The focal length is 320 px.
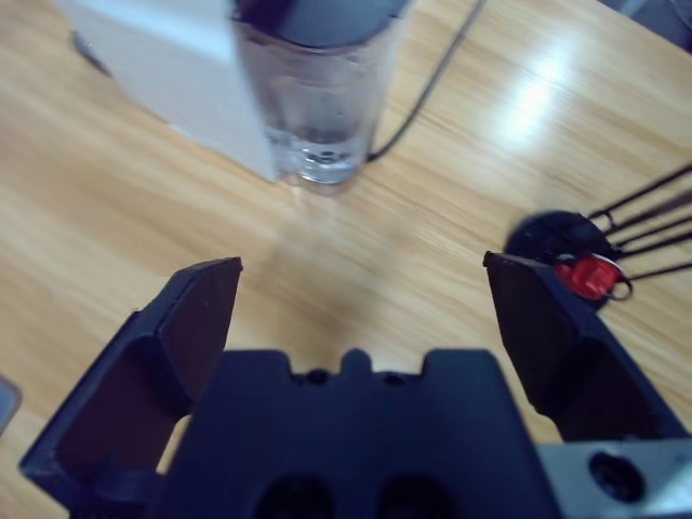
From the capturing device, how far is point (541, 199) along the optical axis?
330 millimetres

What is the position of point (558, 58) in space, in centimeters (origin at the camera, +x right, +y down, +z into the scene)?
(23.6, -25.1, 36.6)

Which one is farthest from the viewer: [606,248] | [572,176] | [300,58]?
[572,176]

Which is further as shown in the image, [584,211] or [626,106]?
[626,106]

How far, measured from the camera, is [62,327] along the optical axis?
278mm

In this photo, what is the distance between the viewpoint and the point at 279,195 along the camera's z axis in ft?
1.032

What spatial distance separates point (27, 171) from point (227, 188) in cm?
19.7

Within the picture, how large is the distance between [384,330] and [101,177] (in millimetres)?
308

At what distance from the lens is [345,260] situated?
30.6cm

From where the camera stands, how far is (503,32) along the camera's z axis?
36.9cm

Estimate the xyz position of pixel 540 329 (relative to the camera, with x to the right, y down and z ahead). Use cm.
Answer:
(5.0, 1.5, 8.8)

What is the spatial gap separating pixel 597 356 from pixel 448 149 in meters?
0.306

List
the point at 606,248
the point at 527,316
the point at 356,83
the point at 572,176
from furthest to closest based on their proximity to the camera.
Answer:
the point at 572,176 → the point at 606,248 → the point at 356,83 → the point at 527,316

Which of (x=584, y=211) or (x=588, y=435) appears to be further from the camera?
(x=584, y=211)

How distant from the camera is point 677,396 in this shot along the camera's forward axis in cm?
29.9

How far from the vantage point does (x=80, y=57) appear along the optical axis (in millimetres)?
332

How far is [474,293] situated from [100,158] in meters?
0.387

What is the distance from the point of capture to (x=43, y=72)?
32.6cm

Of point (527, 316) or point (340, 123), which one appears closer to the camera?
point (527, 316)

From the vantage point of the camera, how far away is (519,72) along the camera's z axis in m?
0.359

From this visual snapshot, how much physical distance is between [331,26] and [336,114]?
51 millimetres

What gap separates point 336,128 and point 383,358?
0.193 m

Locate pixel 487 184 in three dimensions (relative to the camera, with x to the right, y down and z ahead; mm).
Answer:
(136, -93, 330)
